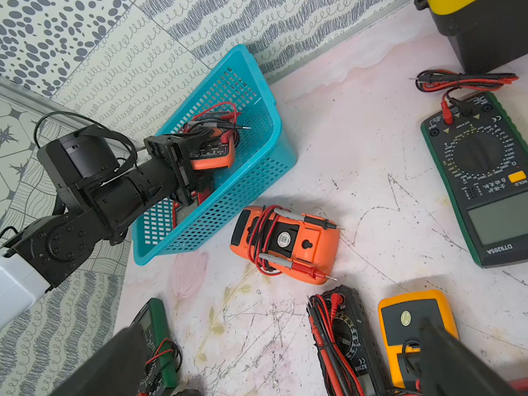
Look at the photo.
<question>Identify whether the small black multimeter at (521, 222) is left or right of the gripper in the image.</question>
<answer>right</answer>
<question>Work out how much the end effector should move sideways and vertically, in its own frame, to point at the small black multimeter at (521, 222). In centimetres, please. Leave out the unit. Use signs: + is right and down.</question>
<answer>(22.5, 6.9)</answer>
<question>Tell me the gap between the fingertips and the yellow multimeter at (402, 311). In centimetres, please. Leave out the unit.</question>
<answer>25.2</answer>
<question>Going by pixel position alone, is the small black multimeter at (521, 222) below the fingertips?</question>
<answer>no</answer>
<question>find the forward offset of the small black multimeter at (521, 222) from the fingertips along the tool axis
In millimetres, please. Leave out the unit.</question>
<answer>162</answer>
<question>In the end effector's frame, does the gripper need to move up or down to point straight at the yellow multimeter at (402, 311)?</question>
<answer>down</answer>
